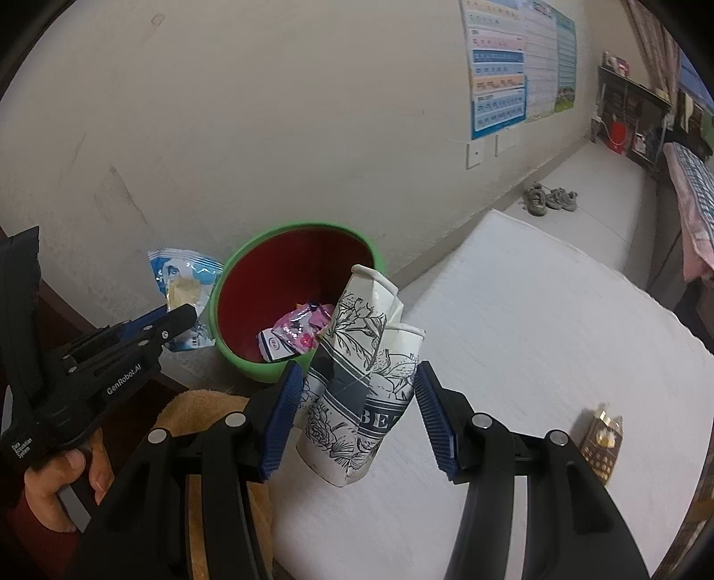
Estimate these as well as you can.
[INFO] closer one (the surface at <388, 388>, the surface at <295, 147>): The surface at <388, 388>.
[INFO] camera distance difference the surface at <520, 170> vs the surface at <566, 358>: 27 inches.
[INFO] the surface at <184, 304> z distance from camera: 7 inches.
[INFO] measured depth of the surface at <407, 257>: 32 inches.
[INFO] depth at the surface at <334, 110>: 16 inches.
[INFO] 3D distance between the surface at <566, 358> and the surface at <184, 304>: 15 inches.
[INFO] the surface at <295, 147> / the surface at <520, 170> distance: 39 inches.
